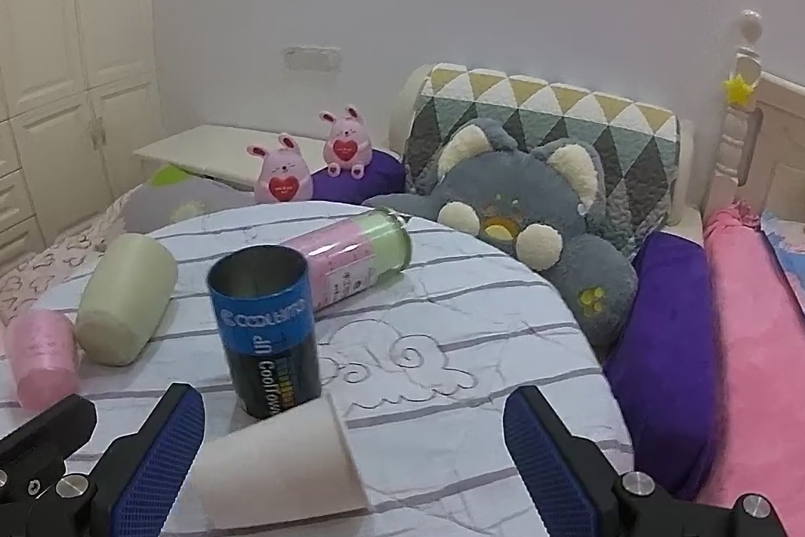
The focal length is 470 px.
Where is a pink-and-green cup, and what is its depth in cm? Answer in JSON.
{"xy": [356, 255], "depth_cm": 40.1}
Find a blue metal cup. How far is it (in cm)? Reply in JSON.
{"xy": [266, 331], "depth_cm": 26.7}
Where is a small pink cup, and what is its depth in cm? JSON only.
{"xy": [40, 362], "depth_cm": 28.1}
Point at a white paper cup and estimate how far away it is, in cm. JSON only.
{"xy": [285, 470], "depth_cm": 21.5}
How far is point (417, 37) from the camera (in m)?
1.19
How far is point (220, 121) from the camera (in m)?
1.82
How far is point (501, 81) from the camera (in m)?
1.04
